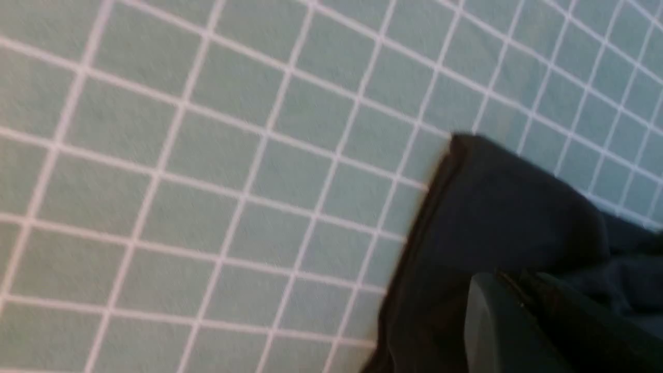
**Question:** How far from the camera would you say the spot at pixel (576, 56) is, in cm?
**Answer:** 36.7 cm

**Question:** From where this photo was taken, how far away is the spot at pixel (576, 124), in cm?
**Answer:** 37.8 cm

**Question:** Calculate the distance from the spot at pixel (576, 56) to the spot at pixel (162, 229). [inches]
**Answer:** 13.0 in

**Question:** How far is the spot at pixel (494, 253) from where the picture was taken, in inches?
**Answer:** 13.6 in

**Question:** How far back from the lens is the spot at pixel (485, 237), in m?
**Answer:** 0.342 m

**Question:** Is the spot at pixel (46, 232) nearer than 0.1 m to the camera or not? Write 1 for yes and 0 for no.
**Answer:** 0

